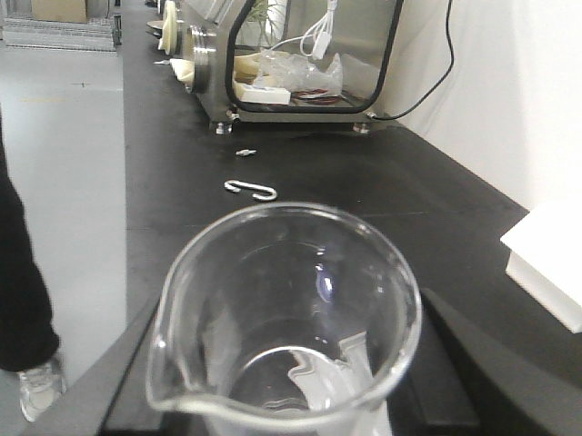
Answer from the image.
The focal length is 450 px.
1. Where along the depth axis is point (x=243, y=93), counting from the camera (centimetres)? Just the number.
111.5
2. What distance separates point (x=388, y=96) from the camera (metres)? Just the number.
1.389
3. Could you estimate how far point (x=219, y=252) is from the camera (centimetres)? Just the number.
11.8
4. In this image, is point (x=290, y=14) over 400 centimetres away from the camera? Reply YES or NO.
NO.
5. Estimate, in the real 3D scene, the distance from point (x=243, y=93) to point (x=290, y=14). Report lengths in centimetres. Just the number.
74.7
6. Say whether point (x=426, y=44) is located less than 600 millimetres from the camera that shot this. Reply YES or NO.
NO.
